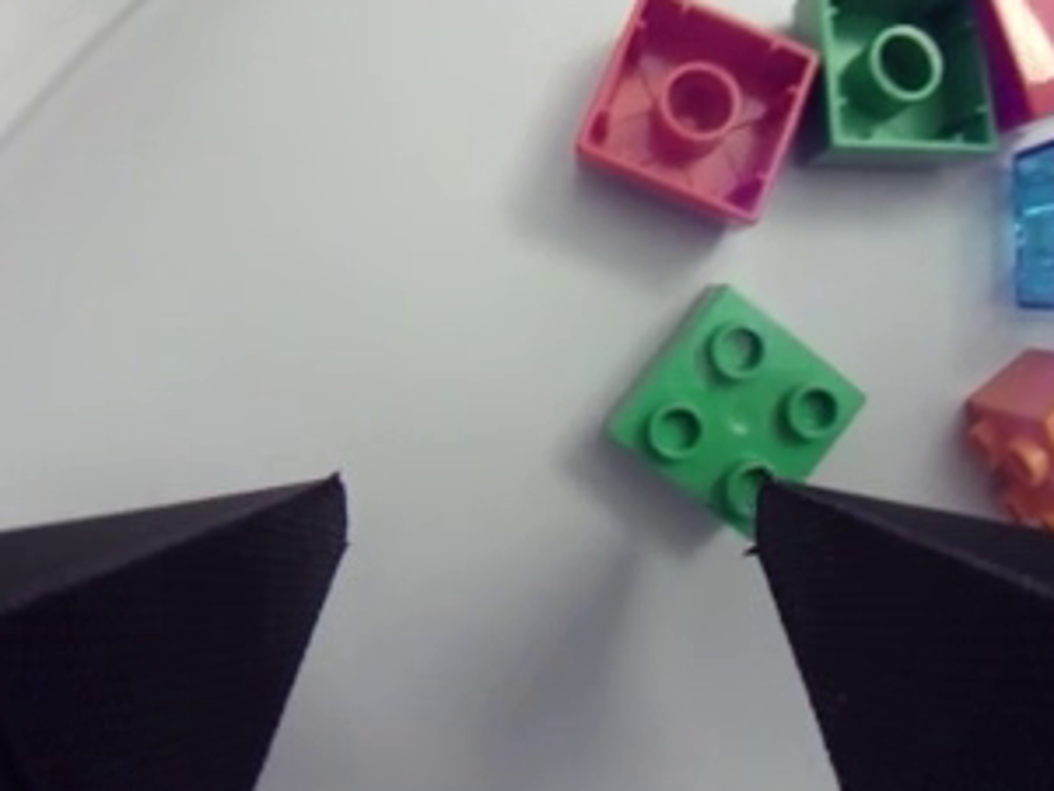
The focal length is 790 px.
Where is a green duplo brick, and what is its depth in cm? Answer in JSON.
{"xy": [737, 407], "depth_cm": 12.6}
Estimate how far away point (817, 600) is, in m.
0.087
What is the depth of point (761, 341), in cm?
12.5
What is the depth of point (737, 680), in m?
0.143
